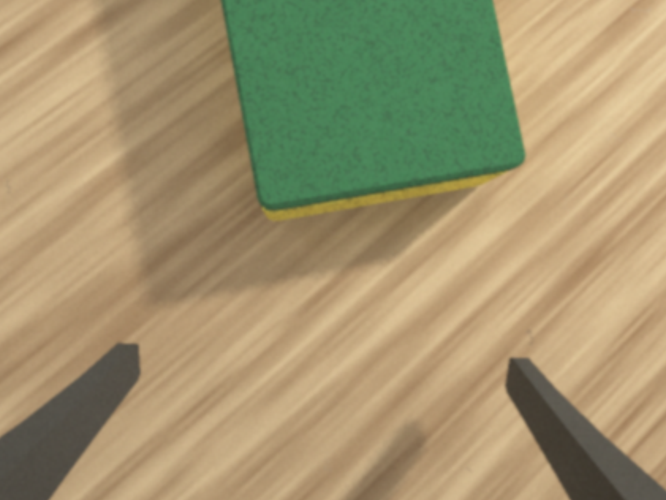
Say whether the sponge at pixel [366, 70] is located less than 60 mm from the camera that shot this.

no

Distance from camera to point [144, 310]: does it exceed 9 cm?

yes

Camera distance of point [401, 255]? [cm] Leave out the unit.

12.7

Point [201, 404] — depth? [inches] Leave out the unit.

4.8

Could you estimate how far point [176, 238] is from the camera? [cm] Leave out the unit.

12.3

